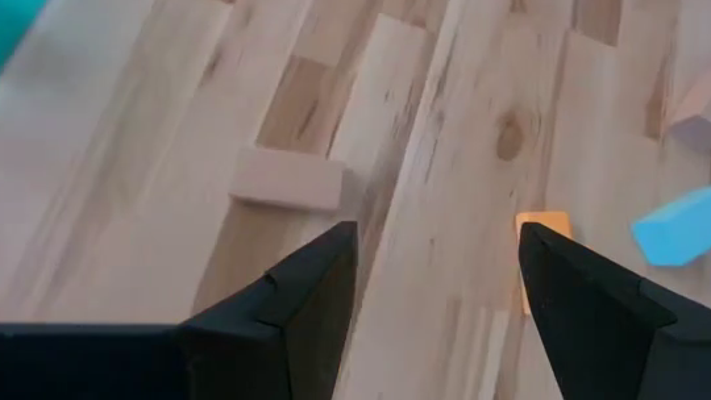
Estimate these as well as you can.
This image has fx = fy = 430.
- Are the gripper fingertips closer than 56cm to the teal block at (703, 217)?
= yep
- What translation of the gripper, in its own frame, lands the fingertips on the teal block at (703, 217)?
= 17.3cm right, then 6.2cm down, then 14.0cm forward
